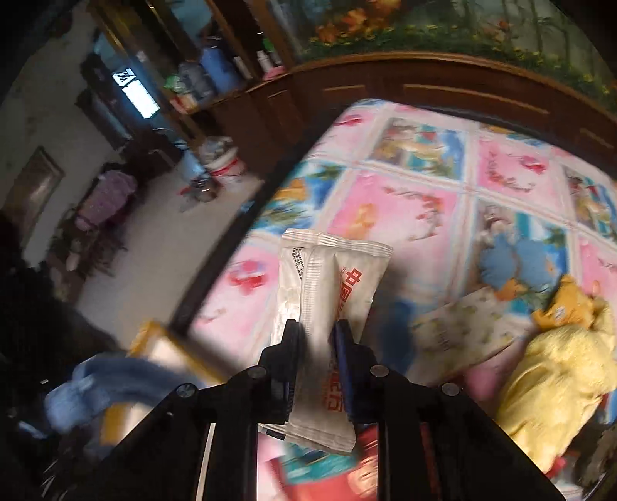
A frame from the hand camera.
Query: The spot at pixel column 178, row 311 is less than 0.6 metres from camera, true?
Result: yes
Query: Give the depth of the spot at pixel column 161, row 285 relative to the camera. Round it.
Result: That's 1.58 metres.
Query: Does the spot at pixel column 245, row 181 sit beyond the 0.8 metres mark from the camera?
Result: yes
